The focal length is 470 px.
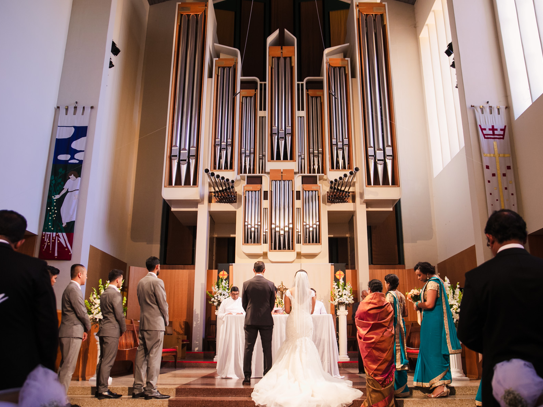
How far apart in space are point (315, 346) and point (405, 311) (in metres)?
1.23

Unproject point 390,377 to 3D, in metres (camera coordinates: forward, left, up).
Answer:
(4.32, -1.10, -1.62)

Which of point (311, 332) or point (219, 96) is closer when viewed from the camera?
point (311, 332)

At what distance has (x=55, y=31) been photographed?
8355 mm

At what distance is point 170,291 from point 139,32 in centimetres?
620

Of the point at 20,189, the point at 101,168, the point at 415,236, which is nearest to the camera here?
the point at 20,189

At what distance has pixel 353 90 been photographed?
1035 centimetres

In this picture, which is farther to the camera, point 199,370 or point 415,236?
point 415,236

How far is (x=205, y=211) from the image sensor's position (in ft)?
31.2

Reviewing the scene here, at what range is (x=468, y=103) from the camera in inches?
298

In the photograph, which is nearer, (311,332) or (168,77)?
(311,332)

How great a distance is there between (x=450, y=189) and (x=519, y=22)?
3.37 metres

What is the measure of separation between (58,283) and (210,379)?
3170 millimetres

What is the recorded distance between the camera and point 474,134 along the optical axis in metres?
7.45

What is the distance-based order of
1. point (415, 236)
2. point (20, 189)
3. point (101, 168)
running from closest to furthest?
point (20, 189) → point (101, 168) → point (415, 236)

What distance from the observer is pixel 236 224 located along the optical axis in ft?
31.7

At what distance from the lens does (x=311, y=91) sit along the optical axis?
1054cm

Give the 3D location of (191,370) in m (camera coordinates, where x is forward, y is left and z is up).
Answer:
(7.43, 1.26, -2.63)

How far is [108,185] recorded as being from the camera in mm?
9199

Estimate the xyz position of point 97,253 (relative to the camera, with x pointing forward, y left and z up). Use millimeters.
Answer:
(8560, 3129, -899)

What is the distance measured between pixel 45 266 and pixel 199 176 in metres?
7.30

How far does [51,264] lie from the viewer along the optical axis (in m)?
7.69

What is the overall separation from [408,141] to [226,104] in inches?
170
